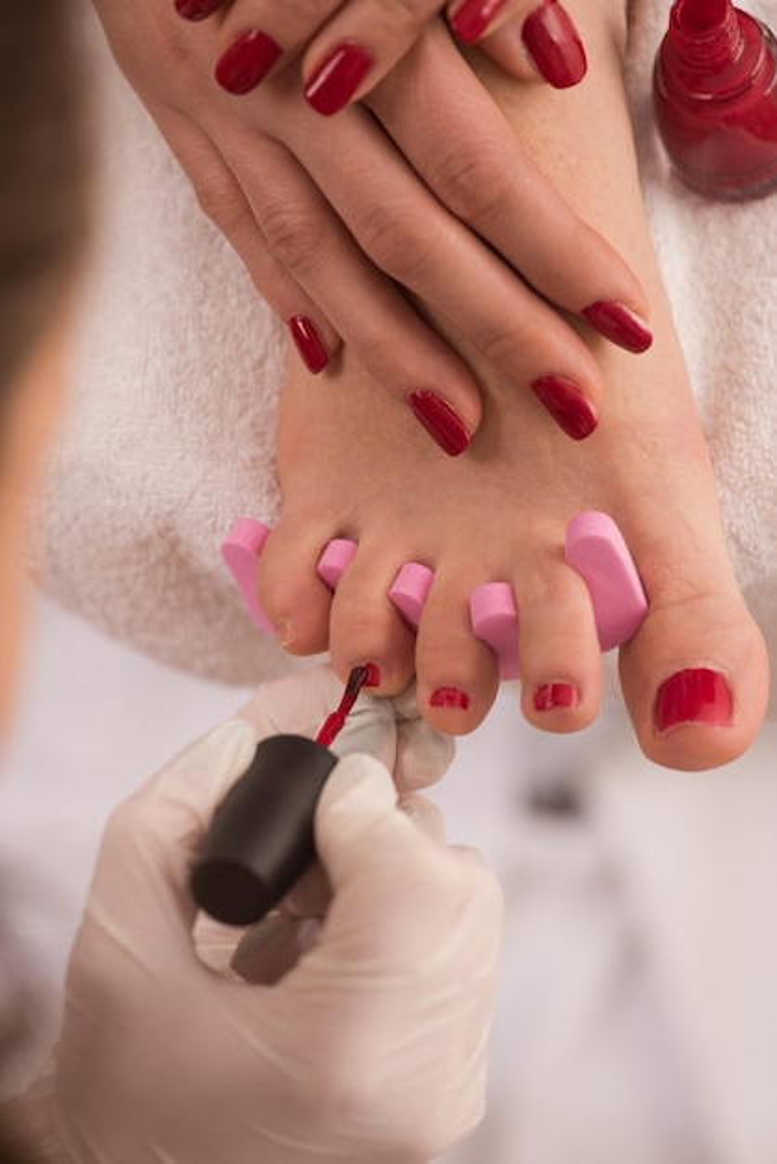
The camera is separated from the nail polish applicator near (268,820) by 32.4 cm.
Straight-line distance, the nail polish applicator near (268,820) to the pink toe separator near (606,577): 10.6 cm.
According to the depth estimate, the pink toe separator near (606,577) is 39.7 cm from the camera.
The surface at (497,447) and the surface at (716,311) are 5.8 cm apart.
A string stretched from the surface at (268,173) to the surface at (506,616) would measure 10.8 cm.
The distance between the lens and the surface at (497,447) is 41.5 cm.
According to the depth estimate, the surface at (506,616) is 40.2 cm from the camera.
